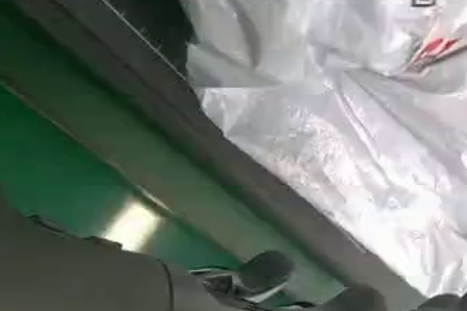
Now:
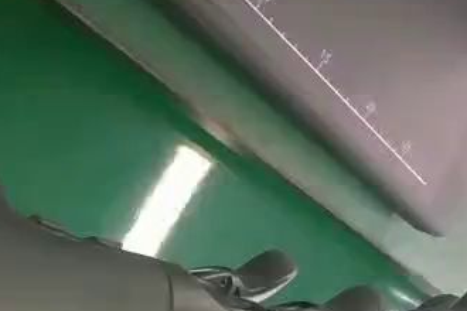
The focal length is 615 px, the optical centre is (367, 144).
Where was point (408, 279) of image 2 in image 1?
out of view
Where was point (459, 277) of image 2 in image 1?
out of view
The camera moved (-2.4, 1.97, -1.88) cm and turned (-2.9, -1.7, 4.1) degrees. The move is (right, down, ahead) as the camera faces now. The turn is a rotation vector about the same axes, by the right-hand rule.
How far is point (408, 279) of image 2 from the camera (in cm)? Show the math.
Match in image 1: out of view, so can't triangulate
Estimated depth ≈ 46.8 cm
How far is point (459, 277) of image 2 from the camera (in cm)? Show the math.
Match in image 1: out of view, so can't triangulate
Estimated depth ≈ 52.6 cm
